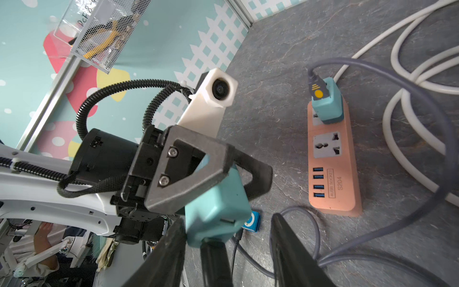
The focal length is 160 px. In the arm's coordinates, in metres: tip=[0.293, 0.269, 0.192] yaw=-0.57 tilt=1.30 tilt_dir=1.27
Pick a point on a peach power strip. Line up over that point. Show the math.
Peach power strip: pixel (333, 179)
Going straight down, the gripper lands at: (226, 230)
Gap right in the picture ≈ 0.042 m
Gap up in the picture ≈ 0.072 m
Picture right, in the arm's axes = (cos(yaw), sin(yaw)) = (cos(-0.57), sin(-0.57)) = (0.842, -0.540)
Picture up, in the arm's axes = (-sin(yaw), cos(yaw)) = (0.540, 0.842)
Move = gap right × picture right + gap up × picture up = 0.042 × (0.842, -0.540) + 0.072 × (0.540, 0.842) = (0.074, 0.038) m
New position = tip + move = (0.293, 0.269) + (0.074, 0.038) = (0.367, 0.307) m
Distance to move = √(0.074² + 0.038²) = 0.083 m
Lined up before moving (within 0.02 m)? 0.083 ≥ 0.02, so no
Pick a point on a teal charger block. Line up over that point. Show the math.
Teal charger block: pixel (217, 213)
Going straight down, the gripper lands at: (226, 230)
Gap right in the picture ≈ 0.008 m, after correcting for the viewing angle (in raw pixels, the point is left of the landing spot)
Gap up in the picture ≈ 0.004 m
Picture right, in the arm's axes = (cos(yaw), sin(yaw)) = (cos(-0.57), sin(-0.57)) = (0.842, -0.540)
Picture up, in the arm's axes = (-sin(yaw), cos(yaw)) = (0.540, 0.842)
Move = gap right × picture right + gap up × picture up = 0.008 × (0.842, -0.540) + 0.004 × (0.540, 0.842) = (0.009, -0.001) m
New position = tip + move = (0.293, 0.269) + (0.009, -0.001) = (0.302, 0.268) m
Distance to move = √(0.009² + (-0.001)²) = 0.009 m
Lined up before moving (within 0.02 m)? 0.009 < 0.02, so yes
